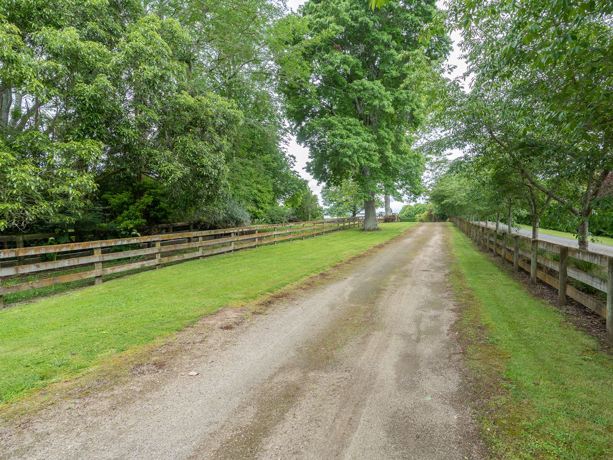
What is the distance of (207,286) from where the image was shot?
711 centimetres

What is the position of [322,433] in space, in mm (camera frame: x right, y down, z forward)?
(130, 1589, 2451)

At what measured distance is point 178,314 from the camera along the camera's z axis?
17.2 ft

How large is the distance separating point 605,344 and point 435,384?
101 inches

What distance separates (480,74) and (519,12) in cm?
212

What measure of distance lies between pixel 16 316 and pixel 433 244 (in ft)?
49.8

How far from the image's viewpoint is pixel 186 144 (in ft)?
32.6

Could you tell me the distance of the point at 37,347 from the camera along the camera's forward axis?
4.03 metres

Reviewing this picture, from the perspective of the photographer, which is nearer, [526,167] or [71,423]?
[71,423]

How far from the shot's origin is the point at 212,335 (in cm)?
446

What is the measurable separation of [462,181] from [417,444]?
18163 millimetres

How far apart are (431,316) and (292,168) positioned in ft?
55.0

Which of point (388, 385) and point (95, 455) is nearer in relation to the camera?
point (95, 455)

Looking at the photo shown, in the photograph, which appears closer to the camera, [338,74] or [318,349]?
[318,349]

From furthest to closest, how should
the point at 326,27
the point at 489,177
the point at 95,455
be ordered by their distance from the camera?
the point at 326,27 → the point at 489,177 → the point at 95,455

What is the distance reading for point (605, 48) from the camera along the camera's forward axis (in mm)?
3232

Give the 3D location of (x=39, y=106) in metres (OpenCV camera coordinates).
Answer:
(-7.89, -3.67, 9.59)

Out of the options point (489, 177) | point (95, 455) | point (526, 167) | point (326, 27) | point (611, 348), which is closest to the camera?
point (95, 455)

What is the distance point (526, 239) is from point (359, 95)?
14528mm

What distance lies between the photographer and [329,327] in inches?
186

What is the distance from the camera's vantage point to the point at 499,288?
6808 millimetres

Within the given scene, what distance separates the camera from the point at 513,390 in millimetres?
2905

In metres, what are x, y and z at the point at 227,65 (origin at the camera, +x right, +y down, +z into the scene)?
(-3.77, -7.96, 15.24)
